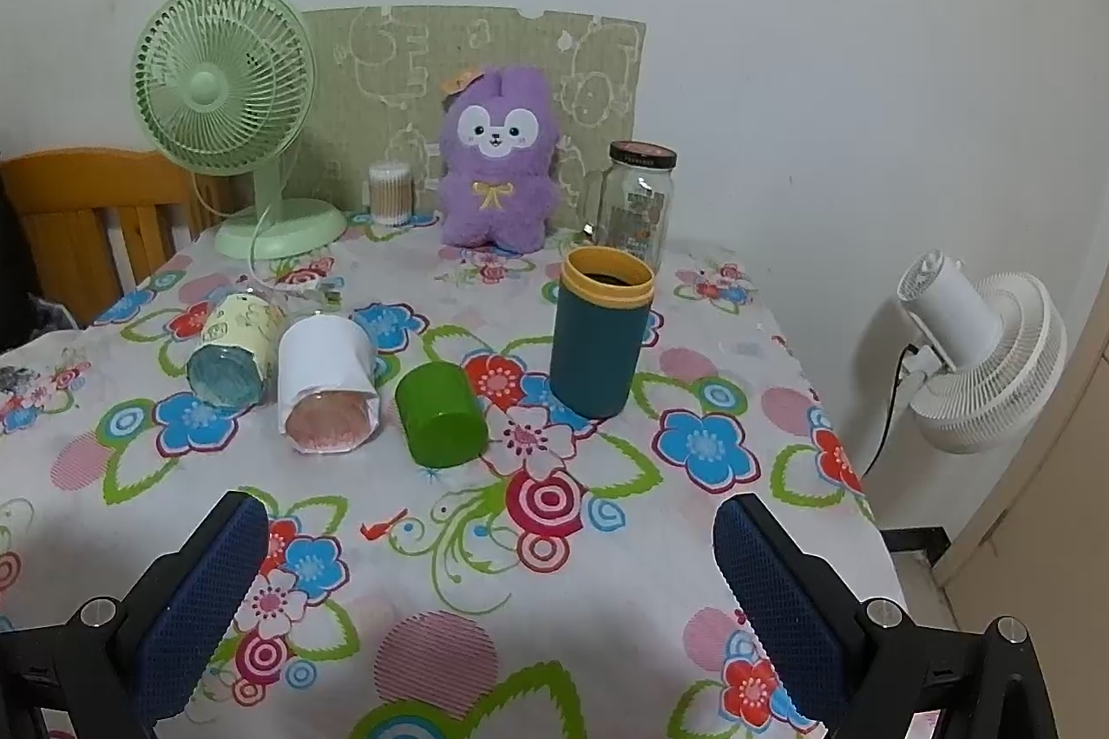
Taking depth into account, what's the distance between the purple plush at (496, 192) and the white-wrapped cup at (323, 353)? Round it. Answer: 13 in
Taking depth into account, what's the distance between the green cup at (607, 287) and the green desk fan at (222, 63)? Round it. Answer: 17 in
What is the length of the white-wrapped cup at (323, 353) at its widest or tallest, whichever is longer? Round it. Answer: 4 in
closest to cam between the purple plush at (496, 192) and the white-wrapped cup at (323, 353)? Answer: the white-wrapped cup
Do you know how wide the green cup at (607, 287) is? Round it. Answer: 2 in
